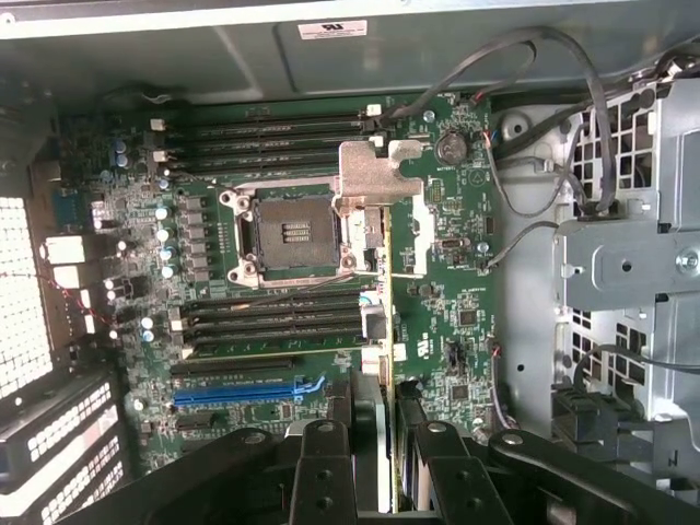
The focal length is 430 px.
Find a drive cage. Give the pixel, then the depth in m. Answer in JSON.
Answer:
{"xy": [628, 252], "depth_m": 0.237}

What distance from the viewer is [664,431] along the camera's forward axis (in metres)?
0.252

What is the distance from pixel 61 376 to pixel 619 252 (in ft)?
1.166

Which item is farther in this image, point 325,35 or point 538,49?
point 538,49

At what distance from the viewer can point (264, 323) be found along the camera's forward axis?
0.313m

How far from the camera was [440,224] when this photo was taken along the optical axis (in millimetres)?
312

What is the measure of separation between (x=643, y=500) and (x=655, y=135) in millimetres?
226

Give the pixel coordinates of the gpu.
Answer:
(384, 329)

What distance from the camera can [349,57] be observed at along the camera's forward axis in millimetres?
228

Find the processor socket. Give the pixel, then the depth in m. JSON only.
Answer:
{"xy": [291, 232], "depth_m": 0.307}

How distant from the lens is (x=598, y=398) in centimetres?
27.1

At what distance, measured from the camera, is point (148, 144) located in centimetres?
29.9

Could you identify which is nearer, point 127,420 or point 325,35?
point 325,35

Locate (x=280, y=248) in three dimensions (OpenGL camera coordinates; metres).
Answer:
(-0.049, 0.014, -0.308)

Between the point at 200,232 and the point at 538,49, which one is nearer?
the point at 538,49

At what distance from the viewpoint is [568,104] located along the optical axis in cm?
31.9

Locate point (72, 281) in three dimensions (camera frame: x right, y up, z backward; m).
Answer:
(-0.184, -0.009, -0.284)

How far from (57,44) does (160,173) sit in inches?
3.95

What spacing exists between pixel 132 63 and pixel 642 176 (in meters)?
0.291

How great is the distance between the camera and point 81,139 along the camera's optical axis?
0.974 ft
